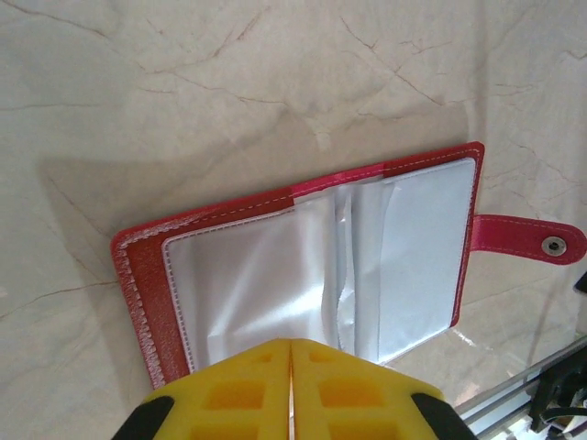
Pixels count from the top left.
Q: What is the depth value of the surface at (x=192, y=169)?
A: roughly 10.7 centimeters
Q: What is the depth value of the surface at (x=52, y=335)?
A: roughly 10.3 centimeters
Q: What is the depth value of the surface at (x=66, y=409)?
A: roughly 11.2 centimeters
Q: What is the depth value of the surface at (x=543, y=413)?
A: roughly 33.9 centimeters
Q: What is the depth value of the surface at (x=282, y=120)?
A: roughly 11.6 centimeters
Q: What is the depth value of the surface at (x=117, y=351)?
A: roughly 11.4 centimeters
